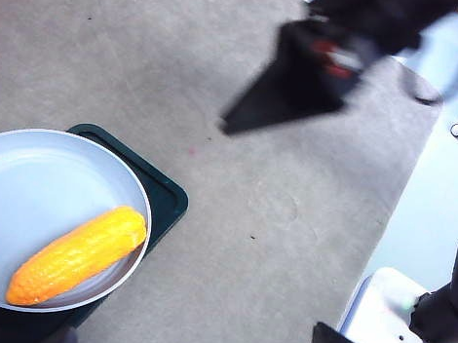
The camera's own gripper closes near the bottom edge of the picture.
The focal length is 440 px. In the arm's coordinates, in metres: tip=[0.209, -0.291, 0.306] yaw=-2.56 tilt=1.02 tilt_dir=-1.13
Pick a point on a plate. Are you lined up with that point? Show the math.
Plate: at (14, 191)
Spot straight below the gripper: below the picture
Gap right in the picture ≈ -0.133 m
Gap up in the picture ≈ 0.256 m
Picture right, in the arm's axes = (cos(yaw), sin(yaw)) = (cos(-2.56), sin(-2.56)) = (-0.836, -0.549)
Picture up, in the arm's axes = (-sin(yaw), cos(yaw)) = (0.549, -0.836)
Move = gap right * picture right + gap up * picture up = -0.133 * (-0.836, -0.549) + 0.256 * (0.549, -0.836) = (0.252, -0.141) m
Target = tip + move = (0.209, -0.291) + (0.252, -0.141) = (0.461, -0.432) m
Distance to move = sqrt(0.252^2 + (-0.141)^2) = 0.289 m
Lined up (within 0.02 m)? 0.289 >= 0.02, so no
